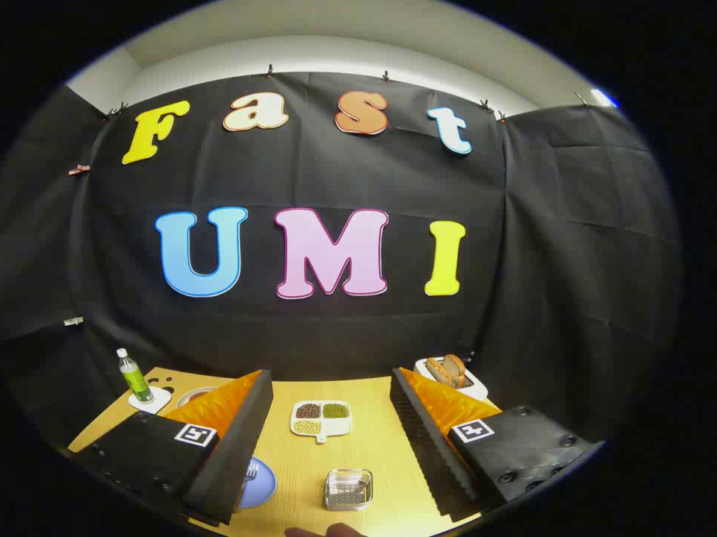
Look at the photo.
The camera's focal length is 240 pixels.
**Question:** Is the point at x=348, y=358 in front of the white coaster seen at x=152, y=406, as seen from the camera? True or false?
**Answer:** false

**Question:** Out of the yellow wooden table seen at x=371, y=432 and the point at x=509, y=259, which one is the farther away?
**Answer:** the point at x=509, y=259

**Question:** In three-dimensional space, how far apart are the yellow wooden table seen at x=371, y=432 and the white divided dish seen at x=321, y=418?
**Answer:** about 132mm

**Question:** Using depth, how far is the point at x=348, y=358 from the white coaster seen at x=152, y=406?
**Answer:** about 688mm

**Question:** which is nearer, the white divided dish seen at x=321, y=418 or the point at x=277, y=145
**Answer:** the white divided dish seen at x=321, y=418

